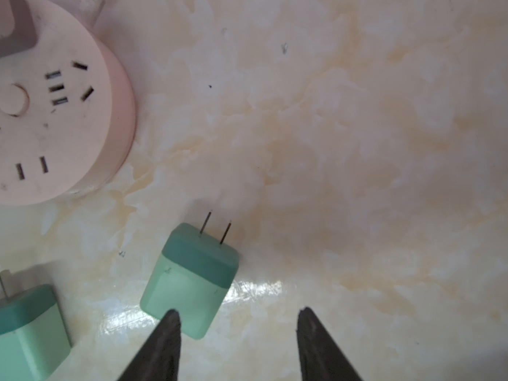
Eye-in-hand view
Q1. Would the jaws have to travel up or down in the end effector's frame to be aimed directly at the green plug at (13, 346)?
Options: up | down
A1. down

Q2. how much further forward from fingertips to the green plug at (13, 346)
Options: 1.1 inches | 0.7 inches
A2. 0.7 inches

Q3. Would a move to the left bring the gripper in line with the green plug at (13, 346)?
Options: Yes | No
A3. Yes

